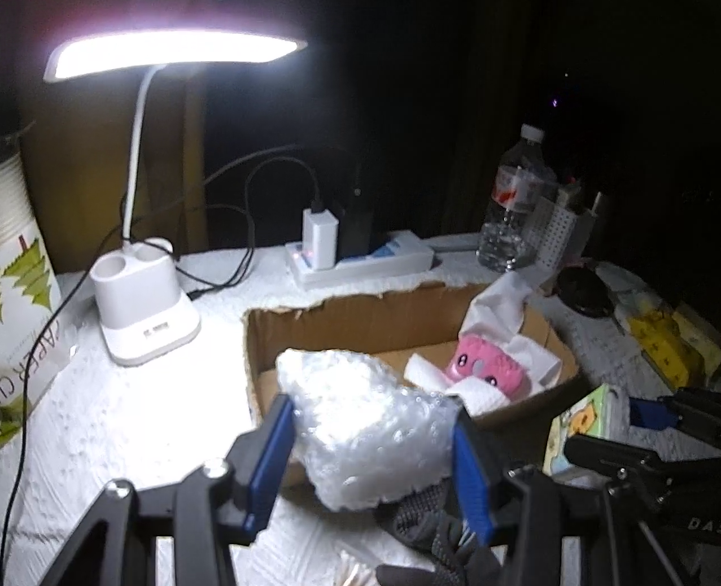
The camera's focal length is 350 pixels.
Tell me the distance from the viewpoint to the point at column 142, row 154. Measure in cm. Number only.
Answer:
39.3
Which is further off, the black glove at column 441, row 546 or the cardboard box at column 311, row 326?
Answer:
cardboard box
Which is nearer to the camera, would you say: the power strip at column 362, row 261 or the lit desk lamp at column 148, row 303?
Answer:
lit desk lamp
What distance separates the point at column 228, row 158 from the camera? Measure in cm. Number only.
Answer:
50.7
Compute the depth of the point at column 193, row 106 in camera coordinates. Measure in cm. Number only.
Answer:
39.3
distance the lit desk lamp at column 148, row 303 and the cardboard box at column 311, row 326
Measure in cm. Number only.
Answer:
17.4
